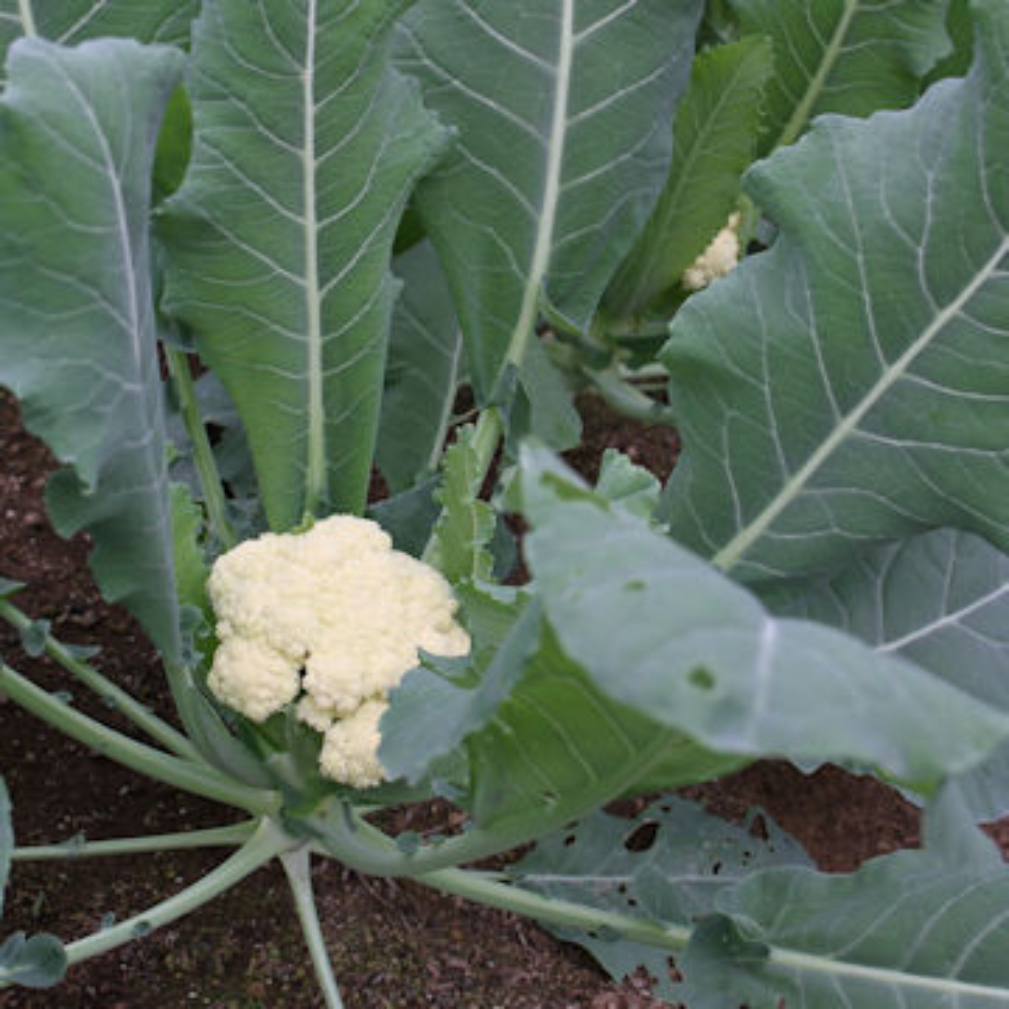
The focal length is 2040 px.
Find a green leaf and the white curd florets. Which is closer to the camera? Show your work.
Green leaf: at (85, 298), depth ≈ 95.3 cm
White curd florets: at (326, 632), depth ≈ 112.7 cm
Depths: 95.3 < 112.7
Closer: green leaf
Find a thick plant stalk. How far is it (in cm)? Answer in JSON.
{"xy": [96, 730], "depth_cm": 118.3}
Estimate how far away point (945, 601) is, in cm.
114.3
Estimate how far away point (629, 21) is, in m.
1.181
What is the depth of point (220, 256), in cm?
114.3
